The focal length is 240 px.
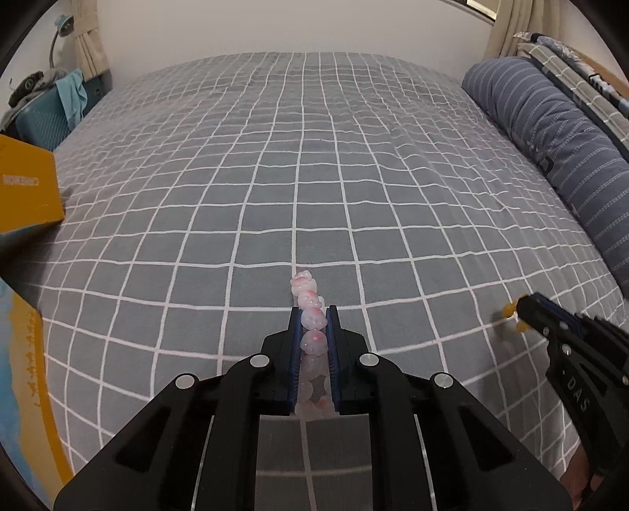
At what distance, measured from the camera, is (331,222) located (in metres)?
0.22

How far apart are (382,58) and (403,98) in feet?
1.02

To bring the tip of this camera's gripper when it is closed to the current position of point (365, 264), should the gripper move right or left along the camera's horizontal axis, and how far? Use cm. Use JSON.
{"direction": "right", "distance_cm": 4.2}

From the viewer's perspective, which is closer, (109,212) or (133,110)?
(109,212)

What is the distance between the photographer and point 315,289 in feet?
0.44

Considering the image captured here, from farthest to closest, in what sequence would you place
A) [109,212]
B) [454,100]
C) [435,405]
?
[454,100] → [109,212] → [435,405]

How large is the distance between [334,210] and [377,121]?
291 mm

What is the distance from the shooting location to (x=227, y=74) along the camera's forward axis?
534mm

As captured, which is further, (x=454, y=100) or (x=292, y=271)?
(x=454, y=100)

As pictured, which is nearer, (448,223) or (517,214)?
(448,223)

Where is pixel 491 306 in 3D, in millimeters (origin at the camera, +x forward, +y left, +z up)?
(167, -156, -42)

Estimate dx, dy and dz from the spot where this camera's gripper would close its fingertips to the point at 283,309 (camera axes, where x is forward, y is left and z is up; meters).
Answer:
(0.032, 0.020, 0.000)

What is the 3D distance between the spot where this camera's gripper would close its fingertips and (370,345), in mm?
48

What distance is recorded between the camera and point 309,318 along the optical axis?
11.3 centimetres

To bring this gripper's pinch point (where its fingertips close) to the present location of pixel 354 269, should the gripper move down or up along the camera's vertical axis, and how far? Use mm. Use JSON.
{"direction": "up", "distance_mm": 26}

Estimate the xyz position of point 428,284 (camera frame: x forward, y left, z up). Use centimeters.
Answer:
(18.0, -9.4, -2.1)

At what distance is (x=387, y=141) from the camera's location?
0.34 metres

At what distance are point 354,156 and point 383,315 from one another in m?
0.23

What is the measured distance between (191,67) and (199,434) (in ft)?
3.22

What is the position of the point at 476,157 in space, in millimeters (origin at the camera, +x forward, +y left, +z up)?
(361, -317, 197)

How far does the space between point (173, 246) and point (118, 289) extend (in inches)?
2.61

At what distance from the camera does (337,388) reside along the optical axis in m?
0.07

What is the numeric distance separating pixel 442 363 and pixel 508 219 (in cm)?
24.4

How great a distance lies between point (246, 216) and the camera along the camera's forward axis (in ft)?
0.72

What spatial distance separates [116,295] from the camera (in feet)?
0.51

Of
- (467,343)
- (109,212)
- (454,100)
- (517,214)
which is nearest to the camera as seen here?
(467,343)

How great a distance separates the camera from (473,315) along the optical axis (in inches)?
6.38
